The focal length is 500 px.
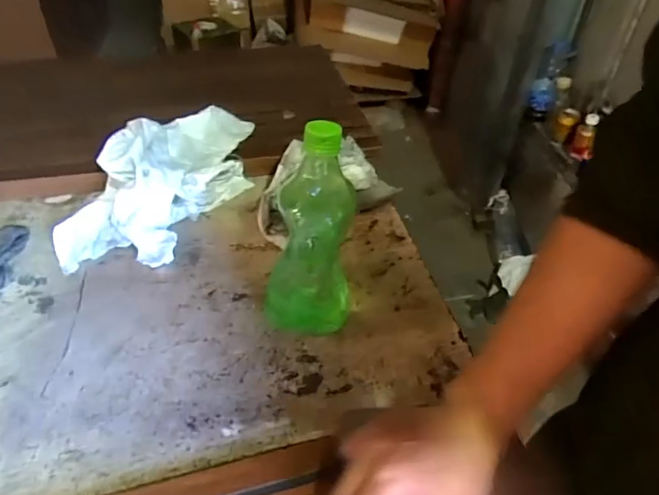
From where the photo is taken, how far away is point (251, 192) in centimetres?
64.1

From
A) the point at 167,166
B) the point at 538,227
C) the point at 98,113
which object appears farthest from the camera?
the point at 538,227

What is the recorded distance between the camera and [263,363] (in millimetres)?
452

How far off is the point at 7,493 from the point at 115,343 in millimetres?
138

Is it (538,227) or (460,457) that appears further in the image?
(538,227)

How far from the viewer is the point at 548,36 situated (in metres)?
1.562

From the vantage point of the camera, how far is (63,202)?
0.606 meters

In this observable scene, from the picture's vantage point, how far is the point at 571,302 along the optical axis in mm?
335

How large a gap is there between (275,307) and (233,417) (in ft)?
0.358

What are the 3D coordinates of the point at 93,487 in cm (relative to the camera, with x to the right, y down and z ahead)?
(-17.3, 17.6, 36.7)

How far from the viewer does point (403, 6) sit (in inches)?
88.30

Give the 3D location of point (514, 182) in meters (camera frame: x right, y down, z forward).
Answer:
(0.669, -0.238, 1.824)

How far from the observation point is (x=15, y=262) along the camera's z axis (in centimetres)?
52.3

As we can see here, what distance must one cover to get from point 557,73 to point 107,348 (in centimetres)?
164.4

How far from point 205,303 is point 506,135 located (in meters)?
1.515

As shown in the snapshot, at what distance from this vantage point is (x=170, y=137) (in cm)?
63.2

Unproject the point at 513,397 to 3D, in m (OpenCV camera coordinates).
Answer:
(0.119, 0.097, 0.332)

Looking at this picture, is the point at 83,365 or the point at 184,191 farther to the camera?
the point at 184,191

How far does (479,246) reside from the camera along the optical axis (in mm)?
1895

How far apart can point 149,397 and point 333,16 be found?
6.912 ft

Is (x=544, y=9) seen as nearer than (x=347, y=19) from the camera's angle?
Yes

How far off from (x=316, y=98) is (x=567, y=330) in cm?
55.3

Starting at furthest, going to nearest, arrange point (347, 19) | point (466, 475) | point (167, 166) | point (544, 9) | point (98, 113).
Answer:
1. point (347, 19)
2. point (544, 9)
3. point (98, 113)
4. point (167, 166)
5. point (466, 475)
